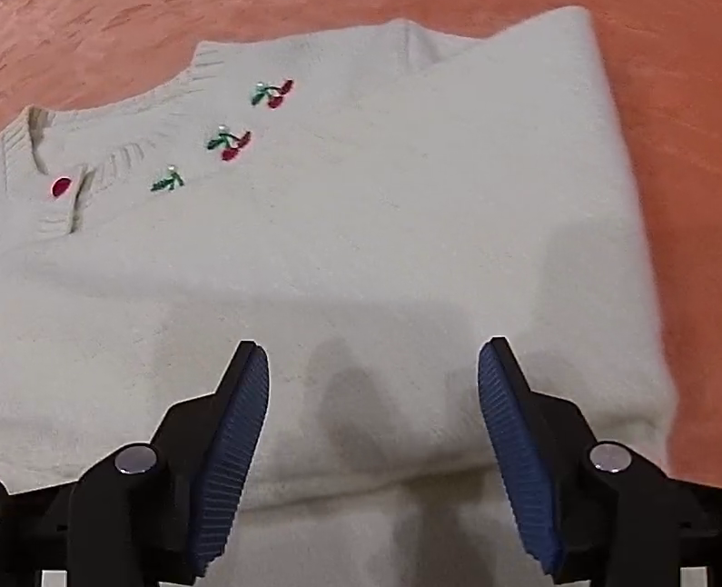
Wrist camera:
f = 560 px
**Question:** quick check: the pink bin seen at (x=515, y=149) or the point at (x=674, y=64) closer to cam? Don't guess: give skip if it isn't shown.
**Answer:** skip

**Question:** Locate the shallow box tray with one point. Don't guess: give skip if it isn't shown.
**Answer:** skip

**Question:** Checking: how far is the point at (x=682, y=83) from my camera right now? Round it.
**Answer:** 20 cm

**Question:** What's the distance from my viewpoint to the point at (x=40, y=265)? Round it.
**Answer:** 22 cm

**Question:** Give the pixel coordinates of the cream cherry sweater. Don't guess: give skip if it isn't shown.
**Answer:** (x=281, y=253)

